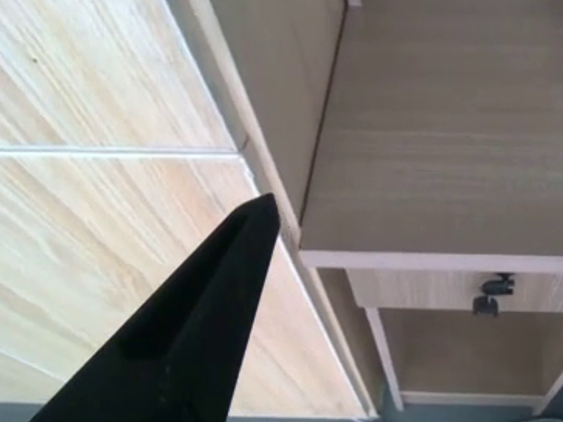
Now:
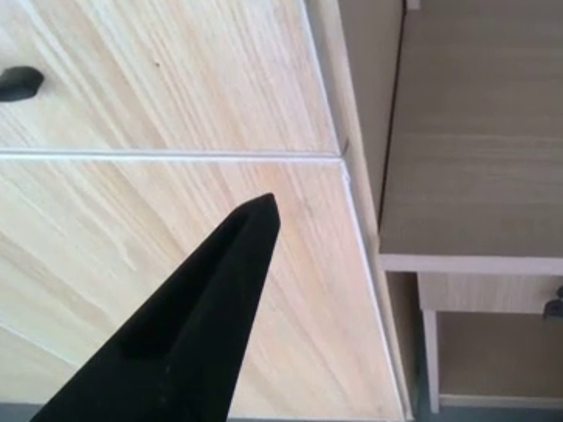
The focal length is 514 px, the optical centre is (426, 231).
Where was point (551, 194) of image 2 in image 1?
[474, 190]
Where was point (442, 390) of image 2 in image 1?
[403, 387]
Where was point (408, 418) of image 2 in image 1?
[371, 415]
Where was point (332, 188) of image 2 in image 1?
[238, 184]
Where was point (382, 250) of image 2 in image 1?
[303, 247]
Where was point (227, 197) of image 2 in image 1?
[135, 193]
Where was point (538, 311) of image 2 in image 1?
[468, 307]
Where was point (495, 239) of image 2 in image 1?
[414, 235]
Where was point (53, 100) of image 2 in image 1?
out of view
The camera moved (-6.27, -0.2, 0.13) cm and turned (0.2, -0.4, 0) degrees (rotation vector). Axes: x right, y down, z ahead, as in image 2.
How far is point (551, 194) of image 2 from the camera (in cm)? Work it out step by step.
Match in image 1: (474, 190)
Lens distortion: small
With the camera's turn undone = (474, 190) rotated by (-0.2, 0.4, 0) degrees = (478, 192)
Disparity in x = 478 - 551 = -73 px
Pixels from centre = 478 - 426 = 52 px
Depth = (focal length * move right - pixels from centre * move ahead) / disparity = (514 * (-6.27) - 52 * 0.13) / (-73) = (-3222.78 - 6.76) / (-73) = -3229.54 / (-73) = 44.2 cm
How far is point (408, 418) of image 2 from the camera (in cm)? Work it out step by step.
Match in image 1: (371, 415)
Lens distortion: small
With the camera's turn undone = (371, 415) rotated by (-0.2, 0.4, 0) degrees = (375, 417)
Disparity in x = 375 - 408 = -33 px
Pixels from centre = 375 - 426 = -51 px
Depth = (focal length * move right - pixels from centre * move ahead) / disparity = (514 * (-6.27) - (-51) * 0.13) / (-33) = (-3222.78 - (-6.63)) / (-33) = -3216.15 / (-33) = 97.5 cm
